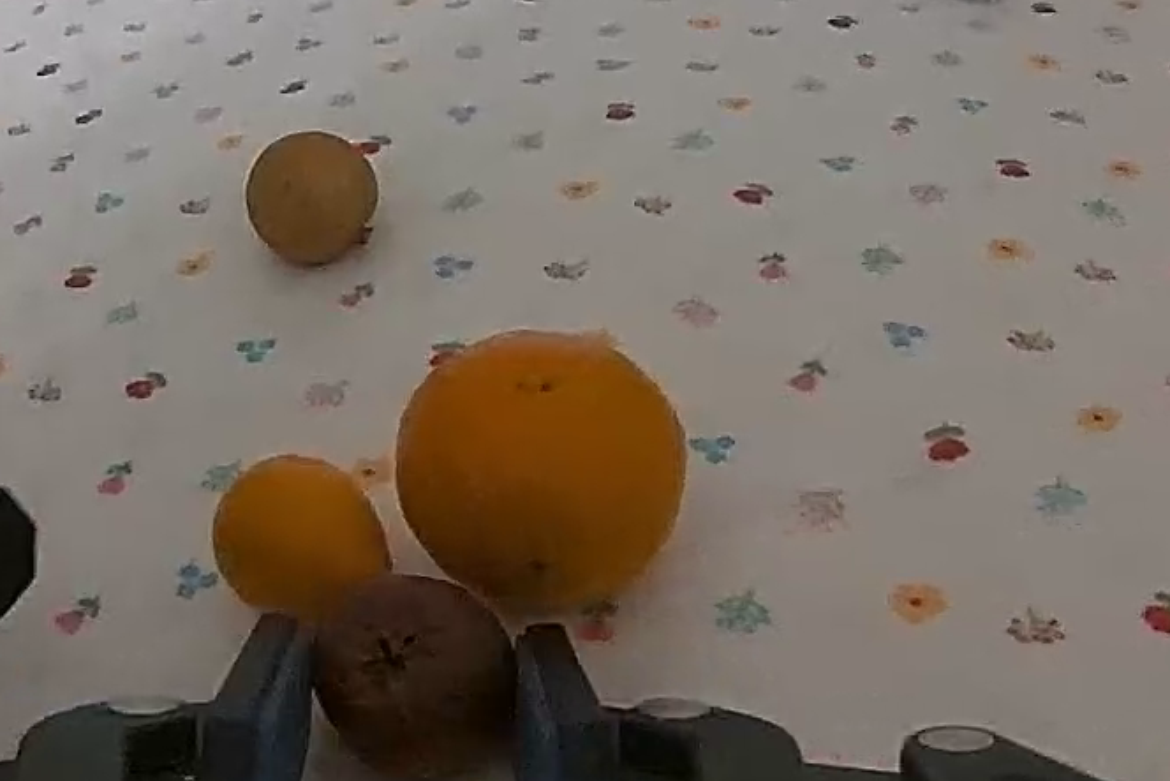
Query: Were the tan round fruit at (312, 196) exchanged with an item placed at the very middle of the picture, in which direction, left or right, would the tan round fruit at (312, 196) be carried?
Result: Right
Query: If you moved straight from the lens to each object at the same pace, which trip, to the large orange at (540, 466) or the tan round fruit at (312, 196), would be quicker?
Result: The large orange
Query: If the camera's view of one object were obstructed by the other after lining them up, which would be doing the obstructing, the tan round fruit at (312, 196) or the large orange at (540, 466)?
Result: The large orange
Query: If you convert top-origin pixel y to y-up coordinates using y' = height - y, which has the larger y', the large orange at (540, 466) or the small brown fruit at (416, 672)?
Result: The large orange
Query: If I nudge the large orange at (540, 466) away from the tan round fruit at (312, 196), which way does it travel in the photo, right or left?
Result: Right
